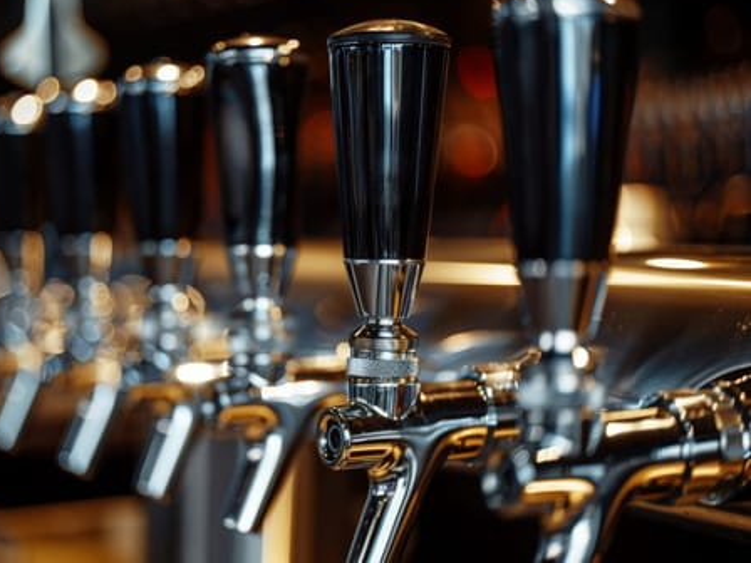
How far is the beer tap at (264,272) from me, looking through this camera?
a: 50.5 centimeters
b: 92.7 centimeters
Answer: b
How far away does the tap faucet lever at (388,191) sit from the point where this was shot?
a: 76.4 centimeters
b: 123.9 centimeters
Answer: a
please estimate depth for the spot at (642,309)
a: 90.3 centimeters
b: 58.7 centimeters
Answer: a
